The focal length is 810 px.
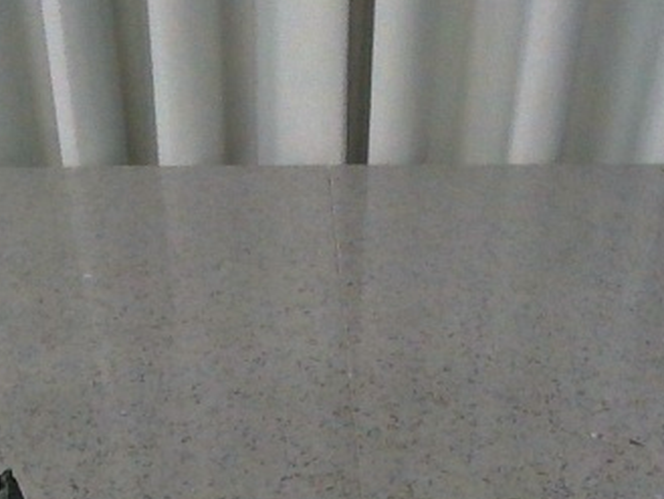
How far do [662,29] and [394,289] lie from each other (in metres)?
0.352

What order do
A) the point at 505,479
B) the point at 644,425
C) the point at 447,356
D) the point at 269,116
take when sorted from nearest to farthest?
the point at 505,479, the point at 644,425, the point at 447,356, the point at 269,116

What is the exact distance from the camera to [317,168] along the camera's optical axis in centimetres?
67.3

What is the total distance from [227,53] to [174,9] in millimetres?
57

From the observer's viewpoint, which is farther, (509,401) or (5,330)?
(5,330)

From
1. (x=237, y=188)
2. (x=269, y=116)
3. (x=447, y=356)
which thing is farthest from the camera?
(x=269, y=116)

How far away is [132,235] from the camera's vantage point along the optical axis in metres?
0.550

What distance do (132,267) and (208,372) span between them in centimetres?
13.2

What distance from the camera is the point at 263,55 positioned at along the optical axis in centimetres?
66.2

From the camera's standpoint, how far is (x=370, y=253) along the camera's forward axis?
534 millimetres

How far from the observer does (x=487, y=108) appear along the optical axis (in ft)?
2.281

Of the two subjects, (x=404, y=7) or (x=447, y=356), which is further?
(x=404, y=7)

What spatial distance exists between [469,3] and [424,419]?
398 millimetres

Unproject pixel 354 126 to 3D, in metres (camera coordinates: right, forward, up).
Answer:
(0.018, 0.699, 0.104)

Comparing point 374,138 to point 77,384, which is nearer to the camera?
point 77,384

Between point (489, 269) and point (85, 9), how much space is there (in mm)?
375

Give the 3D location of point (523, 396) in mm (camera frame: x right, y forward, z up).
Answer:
(92, 395, -72)

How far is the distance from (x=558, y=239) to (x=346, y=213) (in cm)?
14.7

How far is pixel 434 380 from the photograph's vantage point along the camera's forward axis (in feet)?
1.326

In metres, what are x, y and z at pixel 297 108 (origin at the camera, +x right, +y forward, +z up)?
(-0.029, 0.676, 0.116)

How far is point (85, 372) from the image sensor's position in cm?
39.9

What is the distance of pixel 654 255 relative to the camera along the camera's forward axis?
1.784 feet

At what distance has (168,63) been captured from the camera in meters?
0.651
